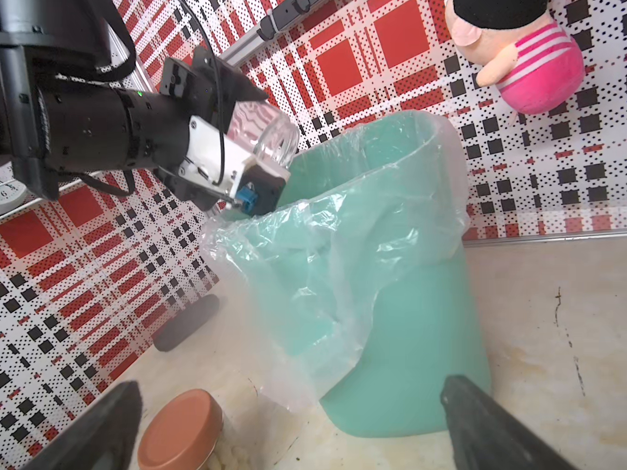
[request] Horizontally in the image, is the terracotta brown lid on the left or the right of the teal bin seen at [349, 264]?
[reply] left
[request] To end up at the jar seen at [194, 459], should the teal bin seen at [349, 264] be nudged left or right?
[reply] left
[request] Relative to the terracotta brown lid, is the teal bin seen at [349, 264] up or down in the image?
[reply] up
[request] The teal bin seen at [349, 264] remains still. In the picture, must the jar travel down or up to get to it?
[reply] up
